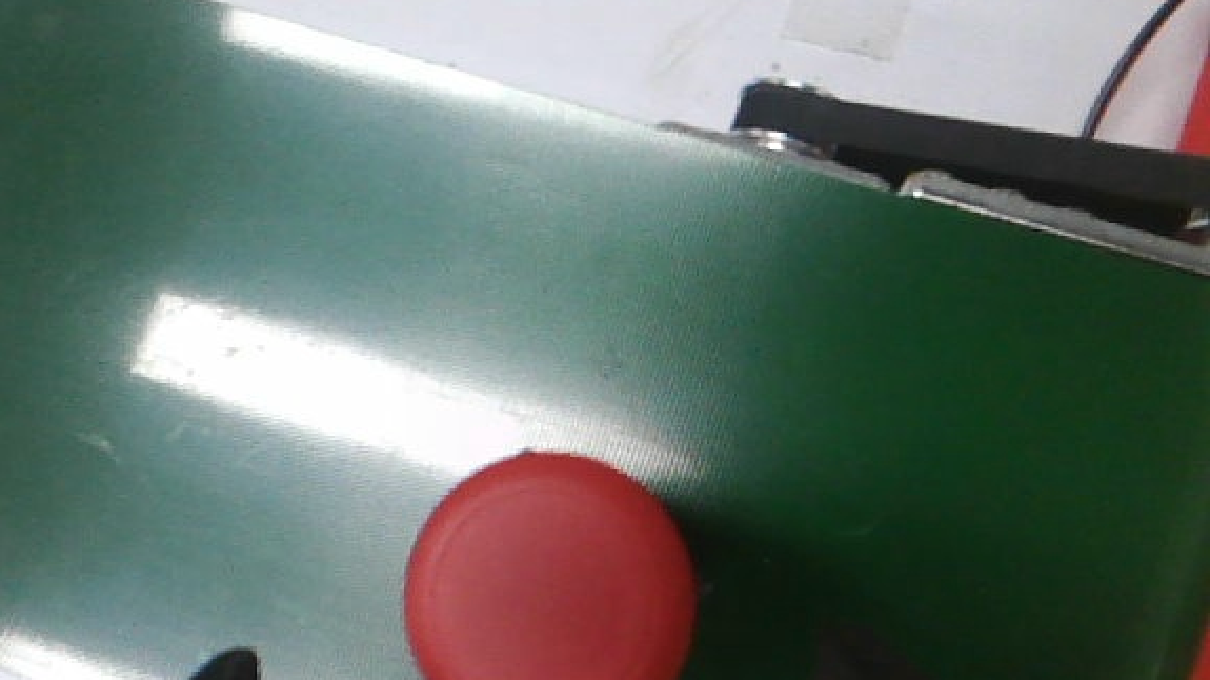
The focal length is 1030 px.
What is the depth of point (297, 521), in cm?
21.6
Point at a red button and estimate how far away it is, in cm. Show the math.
Position in the image: (548, 577)
Endpoints: (407, 604), (693, 604)
Span in the image = 693 - 407 = 286 px
Real span ≈ 4.1 cm
Distance from the camera = focal length * real span / span in the image = 1030 * 4.1 / 286 = 14.8 cm
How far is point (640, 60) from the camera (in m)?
0.287
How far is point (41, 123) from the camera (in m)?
0.232
